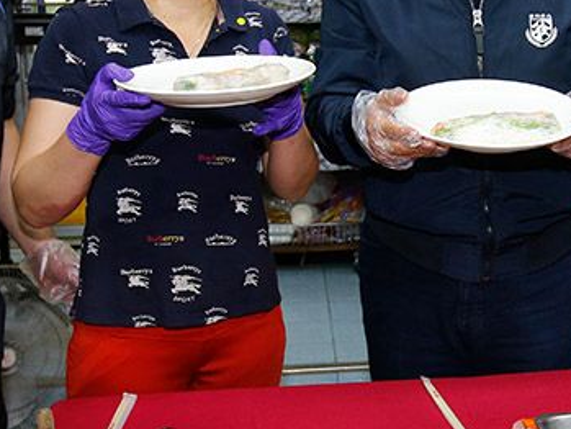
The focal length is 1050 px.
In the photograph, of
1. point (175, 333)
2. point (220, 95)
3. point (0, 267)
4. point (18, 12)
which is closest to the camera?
point (220, 95)

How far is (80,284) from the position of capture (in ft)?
7.88

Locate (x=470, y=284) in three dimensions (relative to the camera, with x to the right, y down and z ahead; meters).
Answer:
(0.41, 0.16, 2.34)

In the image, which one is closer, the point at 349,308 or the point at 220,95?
the point at 220,95

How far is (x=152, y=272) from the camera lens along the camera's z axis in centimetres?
230

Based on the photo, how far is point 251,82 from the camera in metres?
2.00

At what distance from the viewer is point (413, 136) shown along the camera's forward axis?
209cm

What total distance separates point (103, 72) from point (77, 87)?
9.7 inches

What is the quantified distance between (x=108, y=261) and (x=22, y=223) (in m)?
0.24

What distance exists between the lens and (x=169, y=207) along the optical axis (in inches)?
91.0

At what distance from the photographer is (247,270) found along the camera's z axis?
234 centimetres

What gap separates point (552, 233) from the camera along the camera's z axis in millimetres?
2373

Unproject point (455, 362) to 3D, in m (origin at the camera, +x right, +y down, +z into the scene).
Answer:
(0.39, 0.34, 2.44)

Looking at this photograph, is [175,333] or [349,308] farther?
[349,308]

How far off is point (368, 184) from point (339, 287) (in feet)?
13.5

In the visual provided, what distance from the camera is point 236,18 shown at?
242cm

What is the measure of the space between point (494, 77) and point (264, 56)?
0.53 metres

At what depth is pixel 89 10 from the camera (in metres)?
2.38

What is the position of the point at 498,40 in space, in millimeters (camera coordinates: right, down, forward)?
(481, -396, 2341)

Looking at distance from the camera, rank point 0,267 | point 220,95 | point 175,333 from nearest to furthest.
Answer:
1. point 220,95
2. point 175,333
3. point 0,267

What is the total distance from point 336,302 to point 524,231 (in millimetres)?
3956

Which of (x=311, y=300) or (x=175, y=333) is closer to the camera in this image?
(x=175, y=333)

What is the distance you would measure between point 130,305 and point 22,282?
6.69 ft
